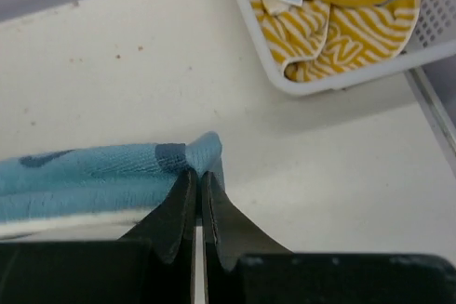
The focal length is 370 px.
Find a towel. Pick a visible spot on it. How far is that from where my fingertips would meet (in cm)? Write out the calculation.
Where the fingertips would meet: pixel (199, 181), depth ≈ 14.9 cm
Towel: pixel (16, 196), depth ≈ 17.3 cm
Ahead = object depth − fingertip depth = 17.3 − 14.9 = 2.4 cm
Right of the fingertips ≈ -8.7 cm
Down from the fingertips ≈ 1.0 cm
Total distance = √(ahead² + right² + down²) = √(2.4² + (-8.7)² + 1.0²) = 9.1 cm
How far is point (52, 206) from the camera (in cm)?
16.8
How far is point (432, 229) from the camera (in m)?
0.43
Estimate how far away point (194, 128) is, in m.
0.51
